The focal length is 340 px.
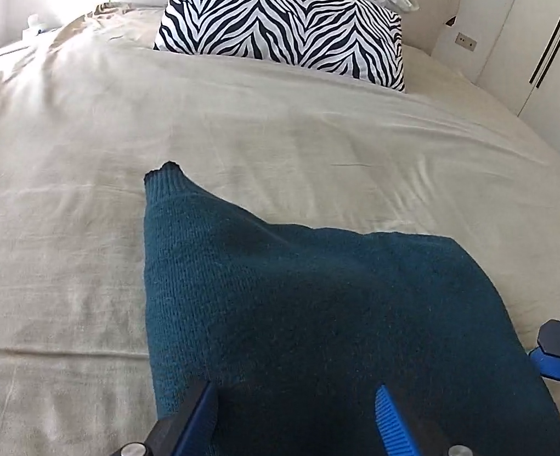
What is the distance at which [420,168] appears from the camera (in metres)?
0.418

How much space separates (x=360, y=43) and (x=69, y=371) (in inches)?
33.06

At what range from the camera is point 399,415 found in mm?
83

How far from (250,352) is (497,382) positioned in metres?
0.143

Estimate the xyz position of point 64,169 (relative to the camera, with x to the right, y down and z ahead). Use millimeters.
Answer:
(-202, -66, 270)

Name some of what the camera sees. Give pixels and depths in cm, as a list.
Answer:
- ragged-looking hem (165,174): 22.8 cm
- zebra-striped pillow (288,23): 68.1 cm
- sweater (311,335): 14.4 cm
- bed (19,259): 18.8 cm

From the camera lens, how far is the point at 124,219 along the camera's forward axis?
0.238m

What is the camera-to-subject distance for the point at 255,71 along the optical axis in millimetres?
586

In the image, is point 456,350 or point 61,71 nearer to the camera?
point 456,350

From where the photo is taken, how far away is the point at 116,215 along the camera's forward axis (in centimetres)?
24.0

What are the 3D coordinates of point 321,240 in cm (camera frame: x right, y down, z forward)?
(2.7, 0.8, 22.5)

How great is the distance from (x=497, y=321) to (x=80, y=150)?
1.291 feet

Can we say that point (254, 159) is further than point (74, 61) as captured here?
No

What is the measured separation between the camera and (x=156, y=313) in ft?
0.477

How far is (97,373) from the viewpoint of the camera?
5.93 inches

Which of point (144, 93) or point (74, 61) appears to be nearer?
point (144, 93)

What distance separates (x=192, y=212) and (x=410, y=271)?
0.462ft

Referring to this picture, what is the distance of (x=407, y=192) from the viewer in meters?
0.360
